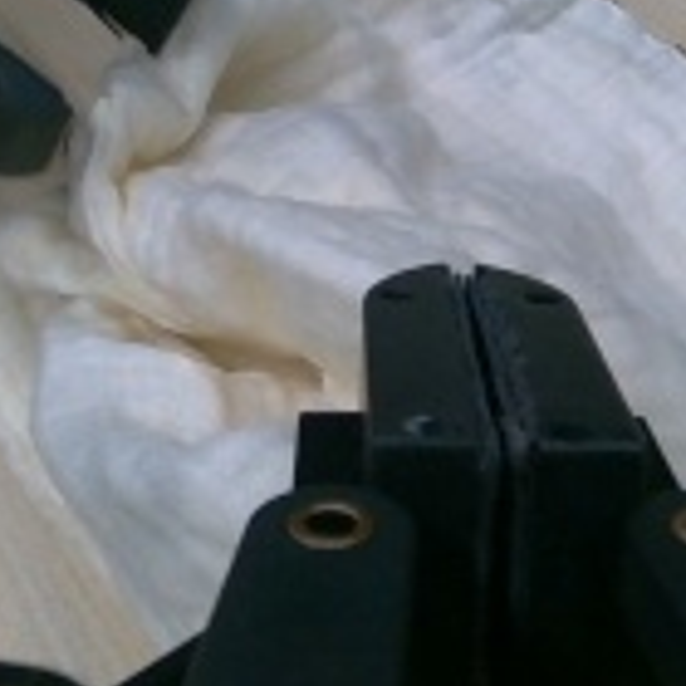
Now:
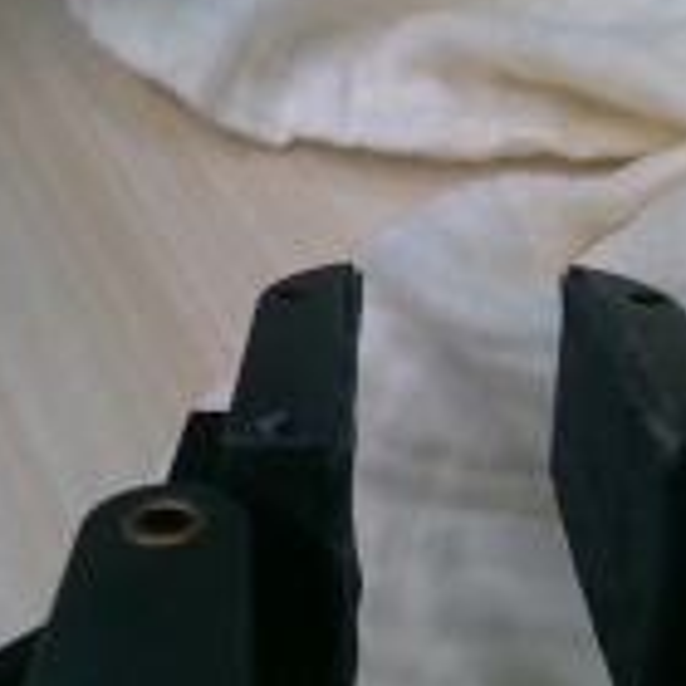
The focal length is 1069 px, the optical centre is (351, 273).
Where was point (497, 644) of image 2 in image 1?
out of view
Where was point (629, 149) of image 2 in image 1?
hidden
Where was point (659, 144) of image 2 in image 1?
hidden
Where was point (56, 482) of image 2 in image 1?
out of view
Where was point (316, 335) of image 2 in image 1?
on the gripper
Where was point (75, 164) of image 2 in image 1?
out of view
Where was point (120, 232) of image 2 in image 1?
out of view
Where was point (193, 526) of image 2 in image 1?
on the gripper
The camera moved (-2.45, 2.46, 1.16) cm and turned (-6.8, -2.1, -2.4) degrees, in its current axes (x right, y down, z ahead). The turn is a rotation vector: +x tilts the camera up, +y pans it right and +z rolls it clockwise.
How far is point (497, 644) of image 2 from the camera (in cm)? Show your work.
Match in image 1: out of view, so can't triangulate
Depth by eye ≈ 13.2 cm
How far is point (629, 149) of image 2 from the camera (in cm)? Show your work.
Match in image 1: hidden, so can't triangulate
Depth by eye ≈ 17.0 cm
